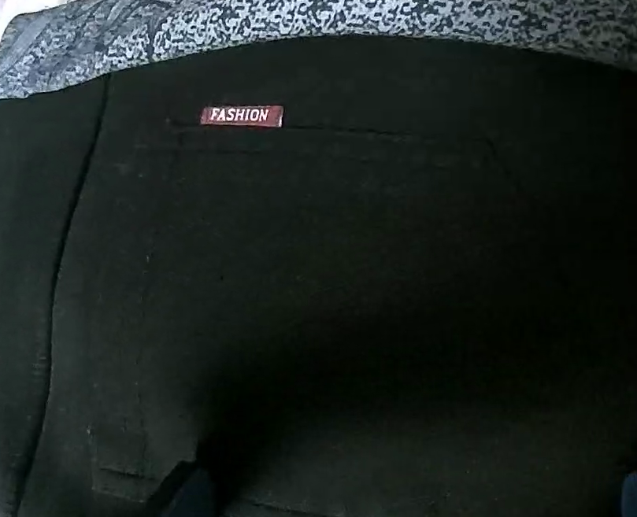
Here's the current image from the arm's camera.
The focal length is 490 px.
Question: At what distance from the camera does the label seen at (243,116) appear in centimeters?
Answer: Approx. 13.5 cm.

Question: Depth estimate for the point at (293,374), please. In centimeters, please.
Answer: Approx. 11.1 cm.

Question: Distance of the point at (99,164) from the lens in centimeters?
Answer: Approx. 15.1 cm.

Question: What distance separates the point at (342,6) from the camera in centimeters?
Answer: Approx. 13.0 cm.

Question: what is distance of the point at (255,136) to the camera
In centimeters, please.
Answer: Approx. 13.2 cm.

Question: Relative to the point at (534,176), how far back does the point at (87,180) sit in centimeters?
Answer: Approx. 4.6 cm.

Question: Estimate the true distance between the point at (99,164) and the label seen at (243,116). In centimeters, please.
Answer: Approx. 5.6 cm.

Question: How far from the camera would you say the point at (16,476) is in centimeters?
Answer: Approx. 13.3 cm.

